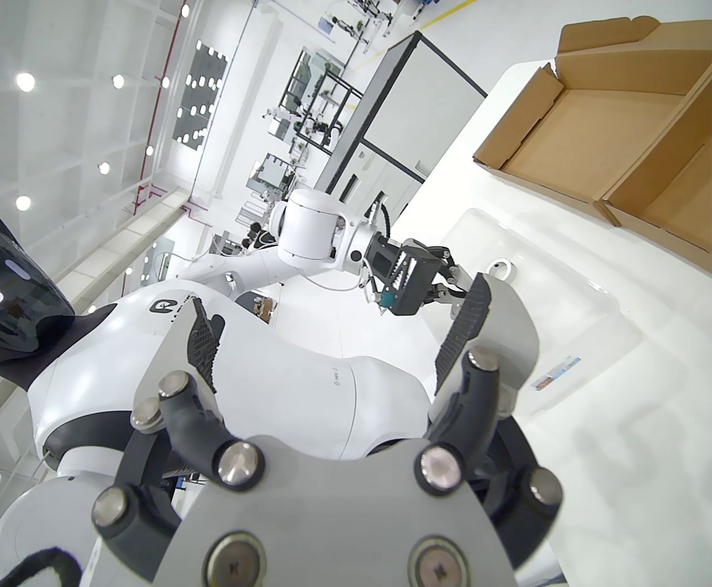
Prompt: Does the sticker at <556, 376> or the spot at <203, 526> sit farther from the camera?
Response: the sticker at <556, 376>

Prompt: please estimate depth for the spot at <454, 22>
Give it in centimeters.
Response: 279.1 cm

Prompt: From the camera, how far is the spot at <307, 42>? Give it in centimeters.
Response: 407.6 cm

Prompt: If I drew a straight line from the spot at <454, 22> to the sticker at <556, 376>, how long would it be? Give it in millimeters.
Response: 4118 mm

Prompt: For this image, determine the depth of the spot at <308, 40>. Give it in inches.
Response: 160.0 in

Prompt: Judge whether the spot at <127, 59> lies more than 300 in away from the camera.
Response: no

